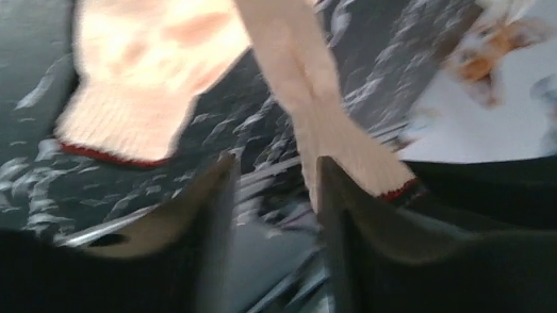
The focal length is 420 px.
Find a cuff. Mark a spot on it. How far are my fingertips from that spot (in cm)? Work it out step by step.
Where the fingertips would meet: at (277, 162), depth ≈ 14.9 cm
Cuff: at (113, 121), depth ≈ 20.9 cm
Forward = object depth - fingertip depth = 20.9 - 14.9 = 6.0 cm
Right of the fingertips ≈ -8.3 cm
Down from the fingertips ≈ -1.3 cm
Straight-line distance = √(forward² + right² + down²) = √(6.0² + (-8.3)² + (-1.3)²) = 10.3 cm
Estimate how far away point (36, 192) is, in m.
0.228
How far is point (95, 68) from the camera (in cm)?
18.9
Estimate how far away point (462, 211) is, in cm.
17.5
